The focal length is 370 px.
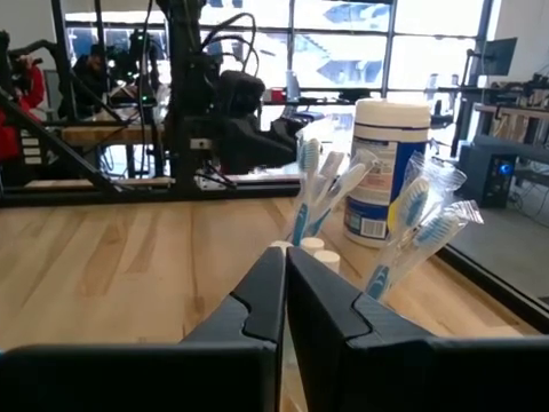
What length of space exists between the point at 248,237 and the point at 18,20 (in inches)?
143.26

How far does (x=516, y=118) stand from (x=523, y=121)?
80 millimetres

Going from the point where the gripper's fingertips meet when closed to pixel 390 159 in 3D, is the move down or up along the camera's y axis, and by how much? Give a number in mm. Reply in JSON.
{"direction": "up", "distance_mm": 82}

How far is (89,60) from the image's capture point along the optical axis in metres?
2.429

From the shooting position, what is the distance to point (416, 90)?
464.7 cm

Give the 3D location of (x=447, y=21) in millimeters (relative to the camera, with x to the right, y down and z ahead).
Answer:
(2022, -2162, 4395)

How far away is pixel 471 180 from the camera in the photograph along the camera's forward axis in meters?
3.369

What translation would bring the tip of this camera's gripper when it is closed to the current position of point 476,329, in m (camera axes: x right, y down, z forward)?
(0.205, 0.111, 0.288)

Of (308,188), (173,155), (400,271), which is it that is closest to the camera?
(400,271)

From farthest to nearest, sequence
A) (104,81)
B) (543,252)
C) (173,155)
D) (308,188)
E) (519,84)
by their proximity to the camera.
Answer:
(519,84) > (543,252) > (104,81) > (173,155) > (308,188)

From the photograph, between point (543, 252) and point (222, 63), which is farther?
point (543, 252)

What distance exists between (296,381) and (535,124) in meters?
3.759

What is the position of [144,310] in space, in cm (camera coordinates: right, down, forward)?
(-14.5, 11.6, 40.7)

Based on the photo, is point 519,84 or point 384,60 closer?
point 519,84

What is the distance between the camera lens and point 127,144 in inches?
65.58

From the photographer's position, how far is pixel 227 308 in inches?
2.69

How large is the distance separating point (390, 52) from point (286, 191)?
4.432 metres

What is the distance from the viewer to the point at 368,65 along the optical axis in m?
4.660

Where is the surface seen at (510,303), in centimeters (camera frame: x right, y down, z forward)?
(26.7, 11.1, 43.2)

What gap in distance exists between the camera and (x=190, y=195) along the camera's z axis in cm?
75.0

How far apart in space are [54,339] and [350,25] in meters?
4.895

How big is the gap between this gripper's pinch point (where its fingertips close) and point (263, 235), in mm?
506

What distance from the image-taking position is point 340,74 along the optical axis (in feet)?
15.380

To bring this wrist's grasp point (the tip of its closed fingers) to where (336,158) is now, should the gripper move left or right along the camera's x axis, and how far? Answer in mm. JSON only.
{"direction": "right", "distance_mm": 53}

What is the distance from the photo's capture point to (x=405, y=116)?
52.1cm

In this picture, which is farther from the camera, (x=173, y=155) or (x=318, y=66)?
(x=318, y=66)

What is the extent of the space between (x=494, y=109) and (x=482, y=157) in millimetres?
611
